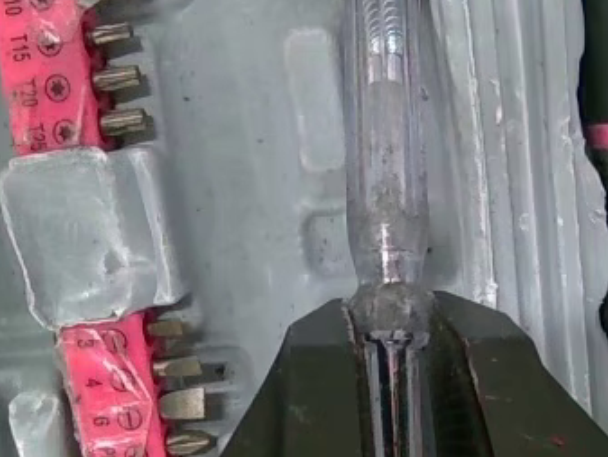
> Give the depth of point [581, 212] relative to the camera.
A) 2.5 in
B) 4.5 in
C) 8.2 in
B)
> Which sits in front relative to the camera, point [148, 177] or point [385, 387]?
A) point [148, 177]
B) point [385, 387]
B)
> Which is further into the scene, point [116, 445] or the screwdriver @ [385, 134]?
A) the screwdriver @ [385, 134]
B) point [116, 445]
B)
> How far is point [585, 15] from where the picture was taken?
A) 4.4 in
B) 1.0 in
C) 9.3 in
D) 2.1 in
A)
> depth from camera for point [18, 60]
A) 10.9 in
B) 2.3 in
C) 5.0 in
C)
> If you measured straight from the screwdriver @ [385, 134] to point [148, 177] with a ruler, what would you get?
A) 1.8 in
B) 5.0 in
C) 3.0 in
A)
